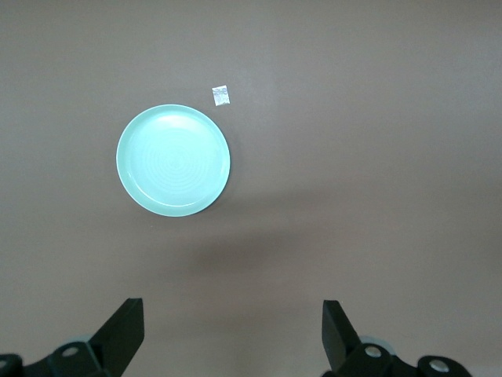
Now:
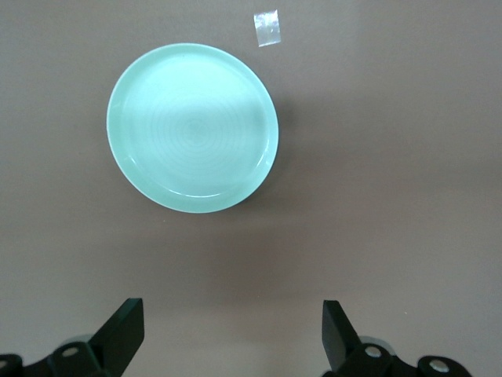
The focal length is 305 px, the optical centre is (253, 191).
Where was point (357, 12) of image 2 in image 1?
[274, 85]
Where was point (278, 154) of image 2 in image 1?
[231, 173]
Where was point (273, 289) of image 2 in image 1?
[235, 281]
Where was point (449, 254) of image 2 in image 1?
[365, 248]
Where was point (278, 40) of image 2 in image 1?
[228, 102]
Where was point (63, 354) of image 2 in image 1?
on the gripper
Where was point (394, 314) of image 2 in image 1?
hidden
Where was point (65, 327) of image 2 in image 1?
[67, 322]
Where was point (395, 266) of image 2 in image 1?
[327, 259]
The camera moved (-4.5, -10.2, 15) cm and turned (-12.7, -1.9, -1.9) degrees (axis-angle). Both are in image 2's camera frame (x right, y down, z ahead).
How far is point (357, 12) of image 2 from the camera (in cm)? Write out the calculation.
In image 1: (274, 85)
Lens distortion: small
Without the rotation = (274, 85) rotated by (12.7, 1.9, 1.9) degrees = (292, 2)
Shift in x = 292 - 357 = -65 px
Pixels from centre = 292 - 253 = 39 px
Depth = (focal length · move right - pixels from centre · move ahead) / shift = (305 · (-4.5) - 39 · 15) / (-65) = (-1372.5 - 585) / (-65) = -1957.5 / (-65) = 30.1 cm
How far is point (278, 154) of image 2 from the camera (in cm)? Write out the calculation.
In image 1: (231, 173)
Lens distortion: small
Without the rotation = (231, 173) rotated by (12.7, 1.9, 1.9) degrees = (242, 103)
Shift in y = 103 - 154 = -51 px
Pixels from centre = 103 - 191 = -88 px
Depth = (focal length · move down - pixels from centre · move ahead) / shift = (305 · (-10.2) - (-88) · 15) / (-51) = (-3111 - (-1320)) / (-51) = -1791 / (-51) = 35.1 cm
